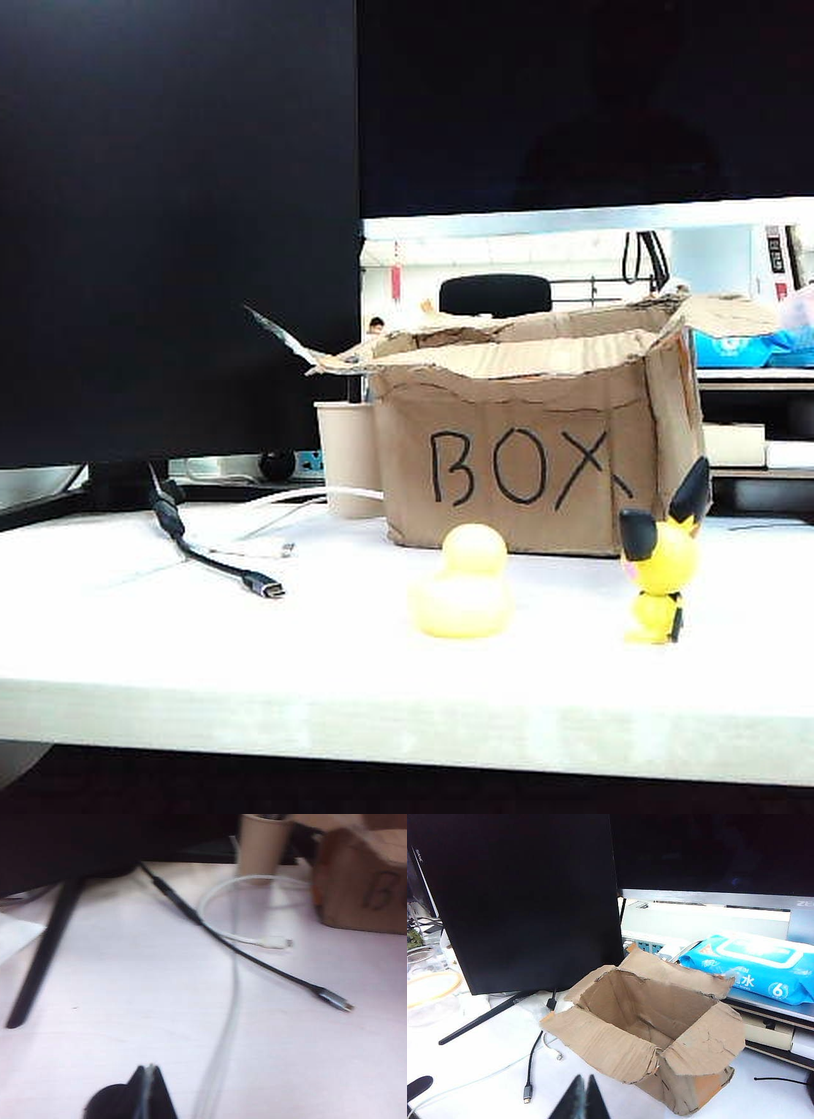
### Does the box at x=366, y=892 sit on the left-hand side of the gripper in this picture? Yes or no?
No.

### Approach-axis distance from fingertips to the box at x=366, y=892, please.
27.6 cm.

